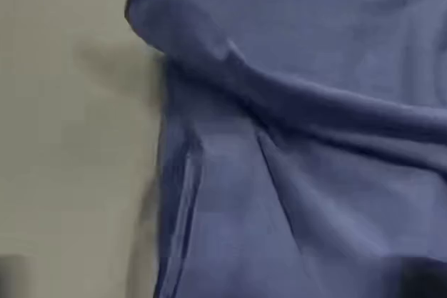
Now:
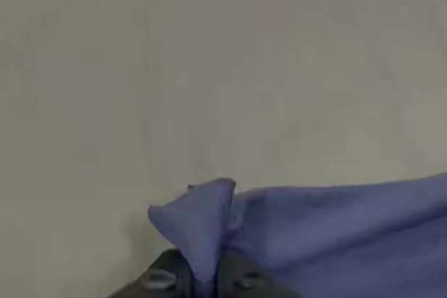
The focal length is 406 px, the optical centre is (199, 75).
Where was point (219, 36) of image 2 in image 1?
out of view
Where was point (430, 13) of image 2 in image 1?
out of view
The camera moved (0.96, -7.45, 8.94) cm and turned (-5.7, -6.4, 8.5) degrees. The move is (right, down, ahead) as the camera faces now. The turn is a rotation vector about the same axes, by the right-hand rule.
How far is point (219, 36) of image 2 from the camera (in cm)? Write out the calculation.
Same point in image 1: out of view, so can't triangulate
Depth by eye ~ 16.3 cm
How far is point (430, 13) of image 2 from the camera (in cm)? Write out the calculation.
Same point in image 1: out of view, so can't triangulate
Depth by eye ~ 17.2 cm
